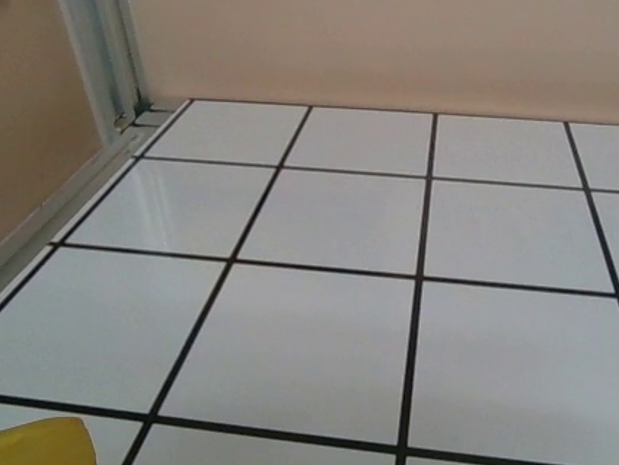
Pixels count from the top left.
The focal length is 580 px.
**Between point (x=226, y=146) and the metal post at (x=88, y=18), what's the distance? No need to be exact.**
~16 cm

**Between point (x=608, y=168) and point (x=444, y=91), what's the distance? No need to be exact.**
~15 cm

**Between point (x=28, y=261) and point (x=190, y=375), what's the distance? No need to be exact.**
~13 cm

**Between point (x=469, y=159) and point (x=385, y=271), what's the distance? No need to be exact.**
~13 cm

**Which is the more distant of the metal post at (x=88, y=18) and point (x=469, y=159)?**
The metal post at (x=88, y=18)

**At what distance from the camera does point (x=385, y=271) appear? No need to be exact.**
~30 cm

